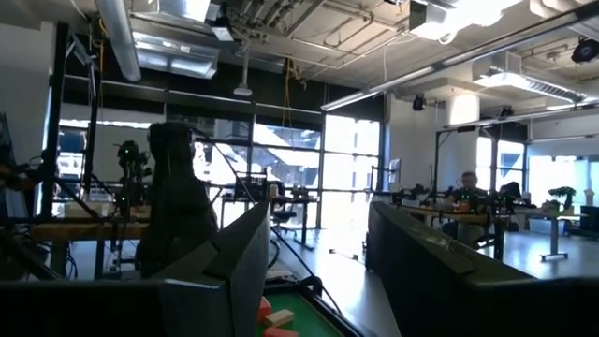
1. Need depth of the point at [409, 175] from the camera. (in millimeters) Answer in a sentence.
The distance between the lens and the point at [409, 175] is 5376 millimeters.
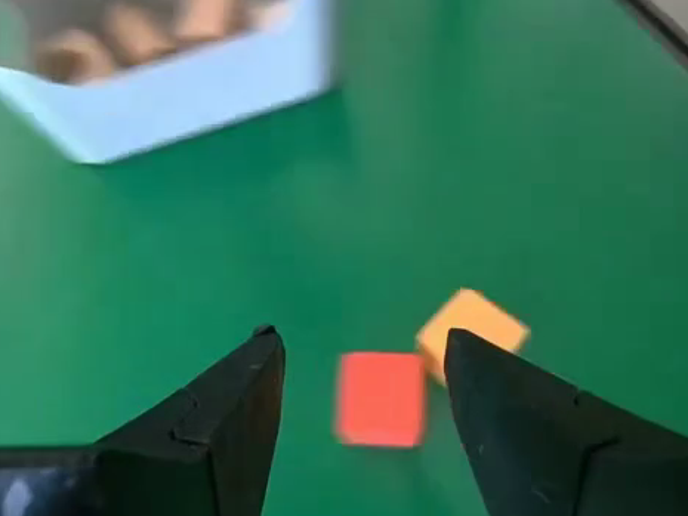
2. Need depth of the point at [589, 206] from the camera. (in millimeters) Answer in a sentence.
The distance between the lens and the point at [589, 206] is 241 millimeters.
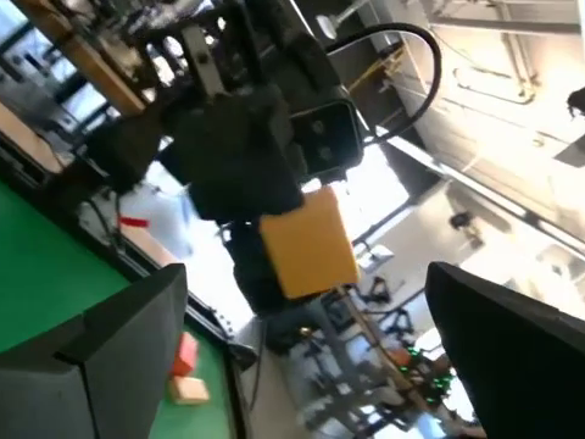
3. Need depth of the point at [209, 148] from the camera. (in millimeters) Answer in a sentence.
The distance between the lens and the point at [209, 148] is 183 millimeters.
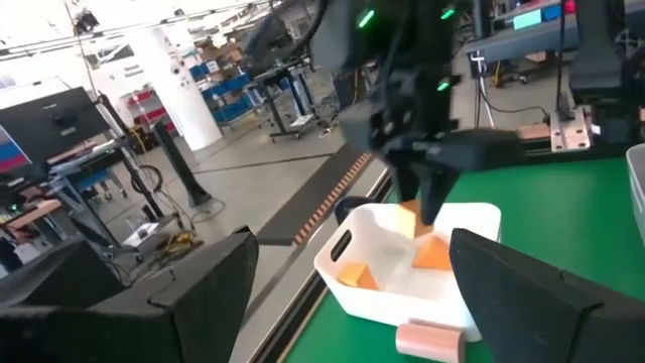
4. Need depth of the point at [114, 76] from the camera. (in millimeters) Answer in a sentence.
The distance between the lens and the point at [114, 76] is 4025 millimeters.
